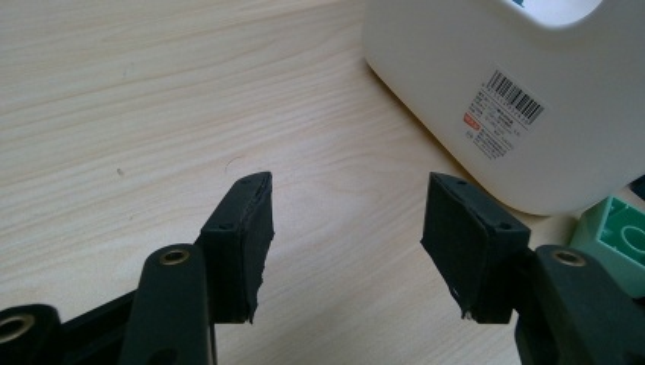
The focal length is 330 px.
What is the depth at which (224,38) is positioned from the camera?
0.772 ft

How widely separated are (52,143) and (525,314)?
0.219 meters

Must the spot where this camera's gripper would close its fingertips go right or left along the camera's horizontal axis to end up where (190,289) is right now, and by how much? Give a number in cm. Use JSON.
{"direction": "left", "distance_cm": 3.3}

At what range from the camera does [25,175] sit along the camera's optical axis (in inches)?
6.37

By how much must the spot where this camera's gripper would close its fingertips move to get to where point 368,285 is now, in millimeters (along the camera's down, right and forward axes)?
(38, 11, 32)

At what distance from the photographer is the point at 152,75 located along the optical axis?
0.208 meters

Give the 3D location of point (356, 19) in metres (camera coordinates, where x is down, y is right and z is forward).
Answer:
(-0.131, 0.027, 0.263)

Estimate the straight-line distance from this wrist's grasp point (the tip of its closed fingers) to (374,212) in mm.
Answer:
56

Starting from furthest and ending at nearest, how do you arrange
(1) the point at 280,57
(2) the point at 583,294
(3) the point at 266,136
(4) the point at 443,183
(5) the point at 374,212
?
(1) the point at 280,57 > (3) the point at 266,136 > (5) the point at 374,212 > (4) the point at 443,183 > (2) the point at 583,294

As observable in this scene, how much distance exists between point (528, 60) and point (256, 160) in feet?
0.425

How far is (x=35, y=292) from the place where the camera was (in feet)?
0.436

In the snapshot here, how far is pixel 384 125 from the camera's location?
20.0 cm

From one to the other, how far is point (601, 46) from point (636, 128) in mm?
31

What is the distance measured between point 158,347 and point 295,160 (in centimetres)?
13.8

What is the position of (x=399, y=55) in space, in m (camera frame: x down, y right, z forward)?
(-0.070, 0.042, 0.182)

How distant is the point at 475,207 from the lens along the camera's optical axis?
8.1 centimetres

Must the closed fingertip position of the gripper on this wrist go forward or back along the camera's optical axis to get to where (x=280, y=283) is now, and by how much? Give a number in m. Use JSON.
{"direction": "forward", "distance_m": 0.029}

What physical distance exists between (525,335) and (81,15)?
31.5cm

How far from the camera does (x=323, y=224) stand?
0.525 feet

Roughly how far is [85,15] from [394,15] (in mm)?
222

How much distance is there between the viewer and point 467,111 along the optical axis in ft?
0.504

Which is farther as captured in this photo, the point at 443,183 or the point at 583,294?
the point at 443,183

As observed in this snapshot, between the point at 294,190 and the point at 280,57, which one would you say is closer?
the point at 294,190

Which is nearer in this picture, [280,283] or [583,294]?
[583,294]

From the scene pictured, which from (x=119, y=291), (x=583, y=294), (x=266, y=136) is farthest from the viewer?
(x=266, y=136)

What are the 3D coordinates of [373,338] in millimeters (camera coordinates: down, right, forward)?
(63, 21, 133)

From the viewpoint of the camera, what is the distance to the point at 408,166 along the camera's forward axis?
0.604ft
